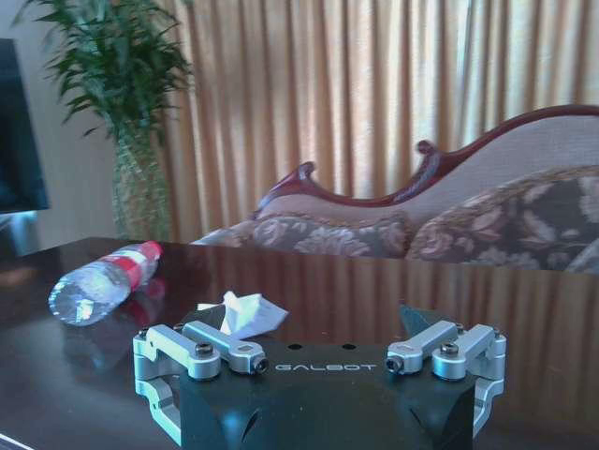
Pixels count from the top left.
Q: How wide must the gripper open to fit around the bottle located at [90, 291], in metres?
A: 0.059 m
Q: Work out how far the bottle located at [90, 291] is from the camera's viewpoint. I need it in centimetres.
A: 39.6 cm
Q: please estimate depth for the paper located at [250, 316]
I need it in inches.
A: 13.2 in
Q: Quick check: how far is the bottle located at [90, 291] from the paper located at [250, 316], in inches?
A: 7.6 in
